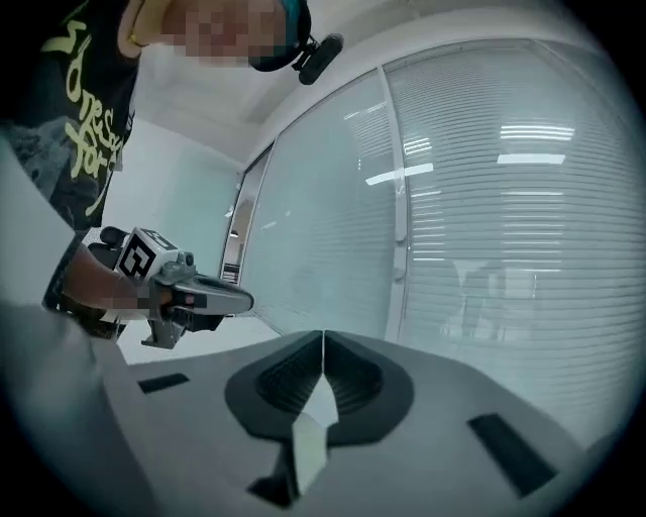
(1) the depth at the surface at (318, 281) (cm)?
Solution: 58
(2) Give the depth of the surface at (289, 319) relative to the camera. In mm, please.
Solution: 628
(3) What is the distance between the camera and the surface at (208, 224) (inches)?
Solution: 63
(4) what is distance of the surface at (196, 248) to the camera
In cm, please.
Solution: 149
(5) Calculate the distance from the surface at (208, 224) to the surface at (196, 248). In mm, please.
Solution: 330
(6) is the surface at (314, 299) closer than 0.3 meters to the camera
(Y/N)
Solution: N
